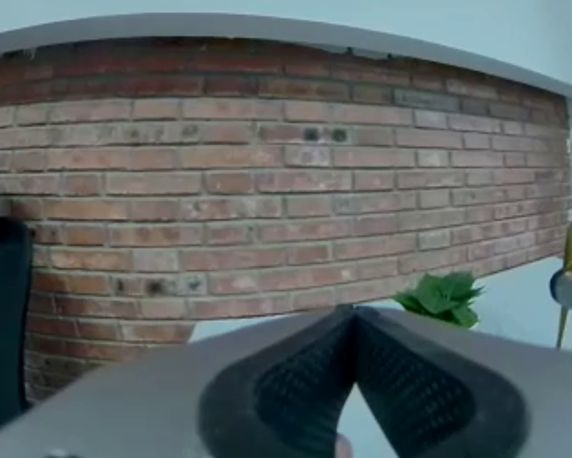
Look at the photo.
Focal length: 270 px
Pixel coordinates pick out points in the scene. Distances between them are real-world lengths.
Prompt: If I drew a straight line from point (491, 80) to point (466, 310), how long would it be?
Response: 80 cm

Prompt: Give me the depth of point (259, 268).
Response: 67 cm

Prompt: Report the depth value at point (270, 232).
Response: 66 cm

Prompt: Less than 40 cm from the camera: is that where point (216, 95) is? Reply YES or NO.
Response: NO

